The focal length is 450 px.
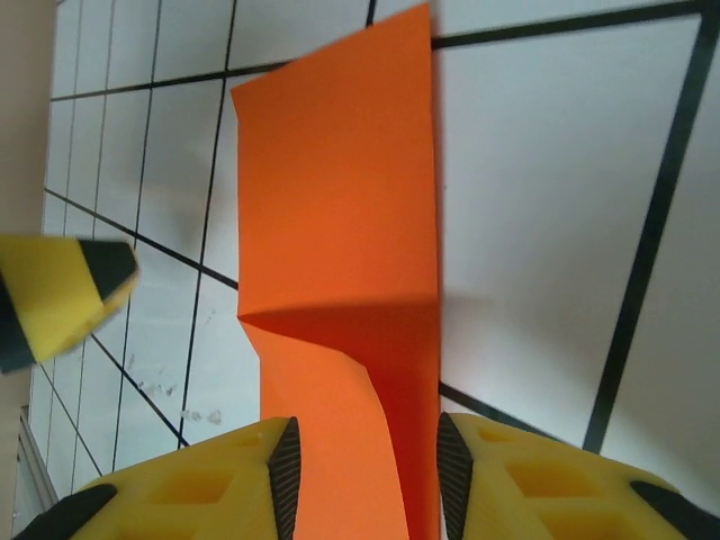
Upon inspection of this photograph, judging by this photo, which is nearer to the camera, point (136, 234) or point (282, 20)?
point (282, 20)

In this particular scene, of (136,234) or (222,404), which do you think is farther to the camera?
(136,234)

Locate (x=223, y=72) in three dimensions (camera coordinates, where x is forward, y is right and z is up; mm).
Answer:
(224, -69, 103)

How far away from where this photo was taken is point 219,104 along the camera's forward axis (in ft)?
0.743

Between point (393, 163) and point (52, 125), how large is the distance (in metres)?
0.516

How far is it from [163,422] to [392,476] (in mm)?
184

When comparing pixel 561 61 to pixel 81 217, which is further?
pixel 81 217

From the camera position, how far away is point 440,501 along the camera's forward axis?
130 mm

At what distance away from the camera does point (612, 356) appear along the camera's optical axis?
0.100 m

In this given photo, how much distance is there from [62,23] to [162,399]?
0.434 meters

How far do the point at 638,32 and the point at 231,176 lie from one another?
0.569ft

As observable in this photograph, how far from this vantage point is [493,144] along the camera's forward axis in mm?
121

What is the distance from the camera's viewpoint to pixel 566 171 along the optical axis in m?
0.107

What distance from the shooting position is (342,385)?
15.8 cm

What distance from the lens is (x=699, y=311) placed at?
0.291ft

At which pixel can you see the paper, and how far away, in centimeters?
(338, 191), 16.2 centimeters

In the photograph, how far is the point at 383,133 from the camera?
0.147m

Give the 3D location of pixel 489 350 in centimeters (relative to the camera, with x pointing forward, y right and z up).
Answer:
(12.1, 3.5, -2.1)
